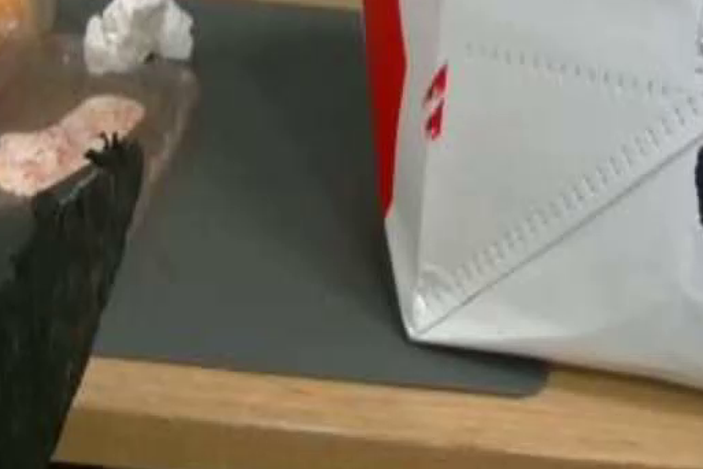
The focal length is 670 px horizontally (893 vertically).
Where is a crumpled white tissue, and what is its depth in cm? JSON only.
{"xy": [140, 29], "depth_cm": 47.5}
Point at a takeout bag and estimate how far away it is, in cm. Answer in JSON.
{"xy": [668, 13], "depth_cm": 22.9}
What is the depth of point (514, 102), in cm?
24.7
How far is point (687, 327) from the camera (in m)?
0.248
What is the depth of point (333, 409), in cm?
25.2
